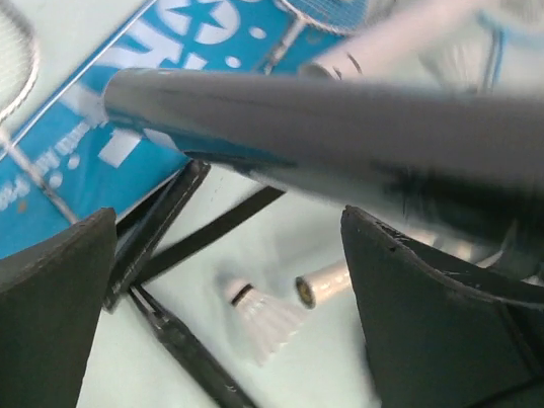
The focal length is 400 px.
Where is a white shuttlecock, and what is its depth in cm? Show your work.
Pixel: (269, 319)
Opposite edges: (228, 283), (287, 342)
Size in the image = √((287 - 228)² + (342 - 283)²) = 83 px
True size ≈ 7.6 cm
Depth = focal length · true size / size in the image = 400 · 7.6 / 83 = 36.6 cm
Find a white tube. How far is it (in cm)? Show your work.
Pixel: (411, 28)
Opposite edges: (399, 13), (420, 49)
Size in the image = √((420 - 399)² + (49 - 13)²) = 42 px
True size ≈ 5.1 cm
Depth = focal length · true size / size in the image = 400 · 5.1 / 42 = 48.6 cm
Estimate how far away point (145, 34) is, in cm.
46.5
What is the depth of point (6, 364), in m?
0.076
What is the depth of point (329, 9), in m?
0.527
